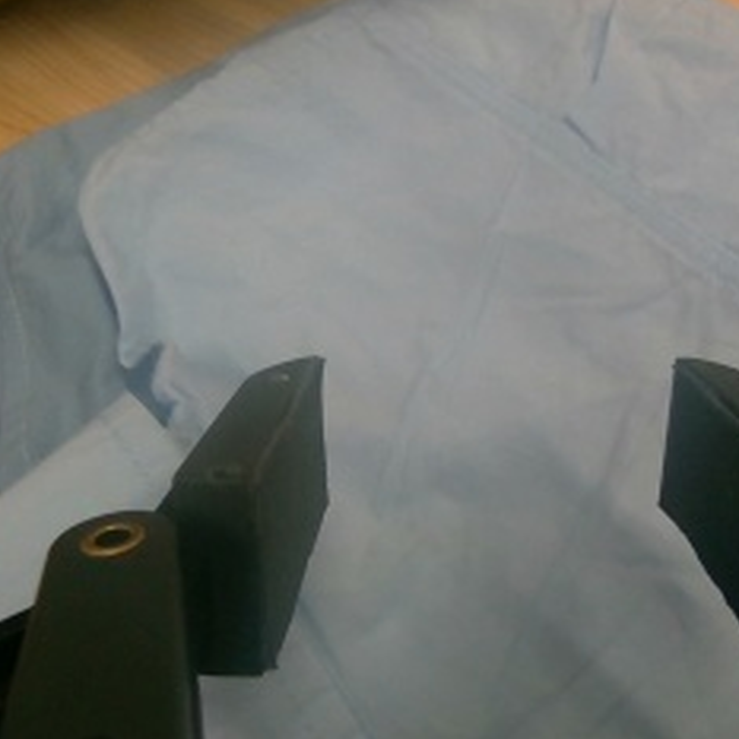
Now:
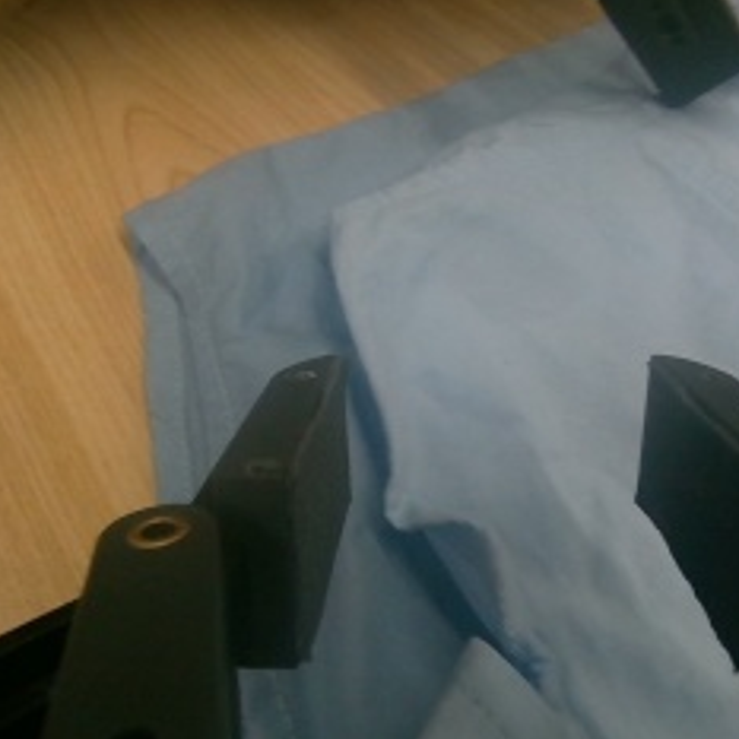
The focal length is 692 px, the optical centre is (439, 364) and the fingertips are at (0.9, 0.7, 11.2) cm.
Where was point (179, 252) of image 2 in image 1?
out of view
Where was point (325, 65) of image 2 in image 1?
[127, 55]
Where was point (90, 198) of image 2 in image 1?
out of view
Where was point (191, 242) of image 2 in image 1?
out of view
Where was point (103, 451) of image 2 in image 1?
out of view
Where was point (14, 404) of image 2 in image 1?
out of view
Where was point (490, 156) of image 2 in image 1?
[216, 84]
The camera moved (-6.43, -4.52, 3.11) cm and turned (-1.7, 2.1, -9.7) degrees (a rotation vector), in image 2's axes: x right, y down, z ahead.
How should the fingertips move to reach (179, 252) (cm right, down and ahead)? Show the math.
Match in image 1: out of view, so can't triangulate
Depth by eye ≈ 14.8 cm
Right of the camera = (x - centre x) * depth / focal length = (179 - 439) * 14.8 / 692 = -5.6 cm
Down from the camera = (y - centre y) * depth / focal length = (252 - 364) * 14.8 / 692 = -2.4 cm
From the fingertips = (right, down, depth) - fingertips = (-5.6, -2.4, 14.8) - (0.9, 0.7, 11.2) = (-6.5, -3.1, 3.6) cm
Would the fingertips close on that exact spot? no
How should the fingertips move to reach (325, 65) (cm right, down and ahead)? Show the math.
Match in image 1: (127, 55)
Lens distortion: small
With the camera's turn undone = (127, 55) rotated by (1.7, -2.1, 9.7) degrees = (152, -27)
Disparity in x = 152 - 325 = -173 px
Pixels from centre = 152 - 439 = -287 px
Depth = (focal length * move right - pixels from centre * move ahead) / disparity = (692 * (-6.43) - (-287) * 3.11) / (-173) = (-4449.56 - (-892.57)) / (-173) = -3556.99 / (-173) = 20.6 cm
Right of the camera = (x - centre x) * depth / focal length = (325 - 439) * 20.6 / 692 = -3.4 cm
Down from the camera = (y - centre y) * depth / focal length = (65 - 364) * 20.6 / 692 = -8.9 cm
From the fingertips = (right, down, depth) - fingertips = (-3.4, -8.9, 20.6) - (0.9, 0.7, 11.2) = (-4.3, -9.6, 9.4) cm
Would the fingertips close on that exact spot? no
